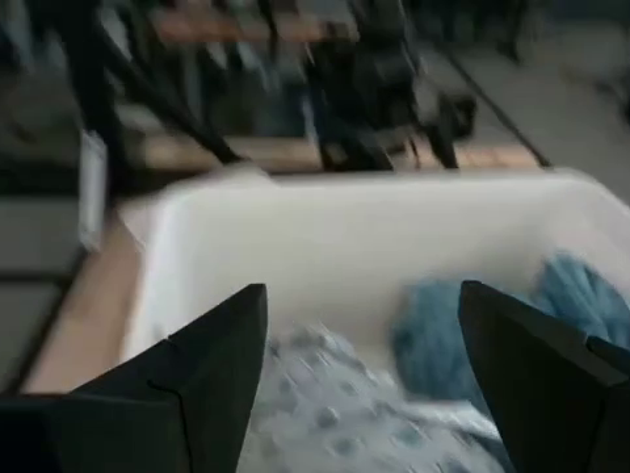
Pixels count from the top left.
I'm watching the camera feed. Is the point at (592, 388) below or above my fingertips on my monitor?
below
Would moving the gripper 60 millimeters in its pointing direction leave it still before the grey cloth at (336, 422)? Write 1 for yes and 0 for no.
1
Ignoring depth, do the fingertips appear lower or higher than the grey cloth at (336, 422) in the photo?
higher
